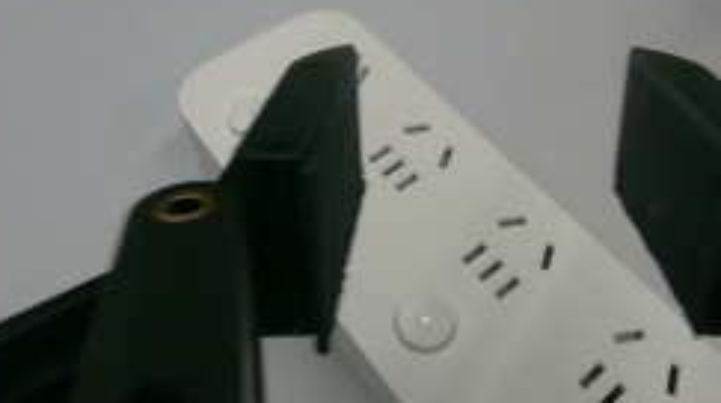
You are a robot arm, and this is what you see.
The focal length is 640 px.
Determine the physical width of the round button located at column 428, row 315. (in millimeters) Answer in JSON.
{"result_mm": 15}
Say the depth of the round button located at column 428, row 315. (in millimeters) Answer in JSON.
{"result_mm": 159}
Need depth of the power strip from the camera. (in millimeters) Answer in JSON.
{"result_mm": 152}
